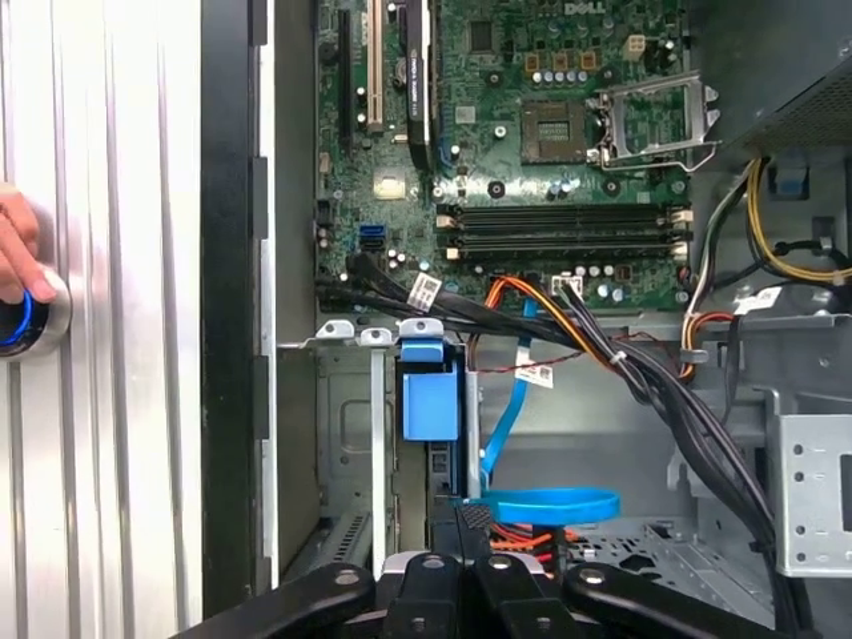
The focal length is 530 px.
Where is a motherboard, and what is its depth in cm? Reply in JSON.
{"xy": [498, 133], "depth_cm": 34.9}
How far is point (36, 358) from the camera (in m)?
0.38
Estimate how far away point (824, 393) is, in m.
0.22
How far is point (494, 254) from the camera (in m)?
0.32
